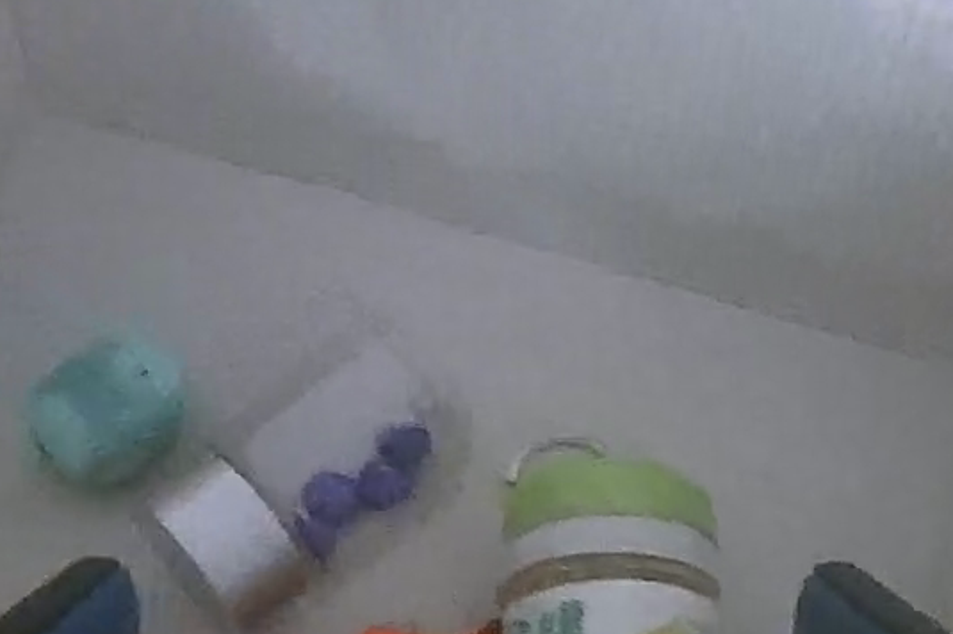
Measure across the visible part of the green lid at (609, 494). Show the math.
True size: about 4.1 cm
Endpoints: (505, 494), (708, 494)
Apparent size = 708 - 505 = 203 px
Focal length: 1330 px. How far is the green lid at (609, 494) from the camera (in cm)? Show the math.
Depth = focal length * true size / apparent size = 1330 * 4.1 / 203 = 26.9 cm
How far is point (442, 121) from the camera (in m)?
0.321
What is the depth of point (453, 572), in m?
0.291
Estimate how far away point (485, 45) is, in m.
0.301
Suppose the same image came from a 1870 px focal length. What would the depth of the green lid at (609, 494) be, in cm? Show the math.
Depth = focal length * true size / apparent size = 1870 * 4.1 / 203 = 37.8 cm
